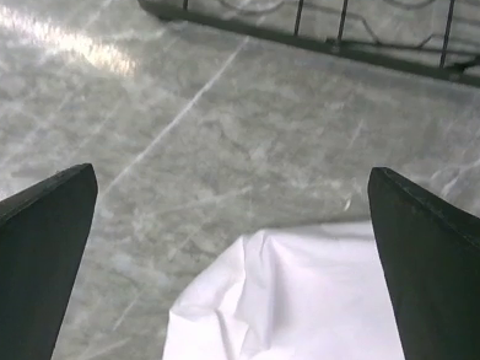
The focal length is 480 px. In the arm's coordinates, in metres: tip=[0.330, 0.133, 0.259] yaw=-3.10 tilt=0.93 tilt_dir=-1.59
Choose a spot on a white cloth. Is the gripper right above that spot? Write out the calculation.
White cloth: at (335, 328)
Going straight down, the gripper lands at: (216, 154)
Gap right in the image ≈ 0.098 m
Gap up in the image ≈ -0.142 m
Image right, in the arm's axes = (cos(yaw), sin(yaw)) = (cos(-3.10), sin(-3.10)) = (-0.999, -0.042)
Image up, in the arm's axes = (-sin(yaw), cos(yaw)) = (0.042, -0.999)
Move = gap right × image right + gap up × image up = 0.098 × (-0.999, -0.042) + (-0.142) × (0.042, -0.999) = (-0.104, 0.138) m
Goal = tip + move = (0.330, 0.133) + (-0.104, 0.138) = (0.226, 0.271) m
Distance to move = √((-0.104)² + 0.138²) = 0.173 m
Lined up (within 0.02 m)? 0.173 ≥ 0.02, so no
